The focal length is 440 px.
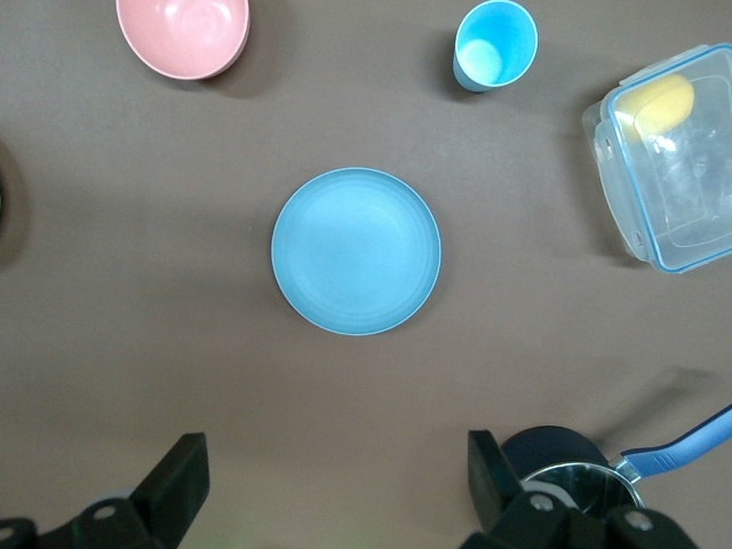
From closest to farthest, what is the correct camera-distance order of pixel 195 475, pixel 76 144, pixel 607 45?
pixel 195 475, pixel 607 45, pixel 76 144

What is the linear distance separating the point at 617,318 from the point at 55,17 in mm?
750

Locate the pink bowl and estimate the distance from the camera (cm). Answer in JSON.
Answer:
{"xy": [183, 34], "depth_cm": 48.3}

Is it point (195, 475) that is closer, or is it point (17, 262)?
point (195, 475)

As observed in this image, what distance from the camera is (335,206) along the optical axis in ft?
1.723

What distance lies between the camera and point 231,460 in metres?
0.604

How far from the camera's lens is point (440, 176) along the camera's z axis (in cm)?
52.1

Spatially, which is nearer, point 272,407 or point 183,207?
point 183,207

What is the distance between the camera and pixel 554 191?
519 millimetres

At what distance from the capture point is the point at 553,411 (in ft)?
1.891

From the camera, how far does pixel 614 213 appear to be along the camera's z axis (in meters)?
0.477

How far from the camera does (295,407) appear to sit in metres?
0.586

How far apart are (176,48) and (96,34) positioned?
0.339 ft

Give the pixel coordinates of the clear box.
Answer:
(668, 160)

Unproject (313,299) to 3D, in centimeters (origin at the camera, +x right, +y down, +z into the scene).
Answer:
(-6.7, 2.8, 54.5)

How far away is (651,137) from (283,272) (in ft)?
1.383

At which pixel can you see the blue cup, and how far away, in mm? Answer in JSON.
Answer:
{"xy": [493, 44], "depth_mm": 479}

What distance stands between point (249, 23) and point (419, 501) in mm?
626

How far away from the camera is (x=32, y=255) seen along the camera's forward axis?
554 millimetres

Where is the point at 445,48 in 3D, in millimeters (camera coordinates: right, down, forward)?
(86, -255, 492)
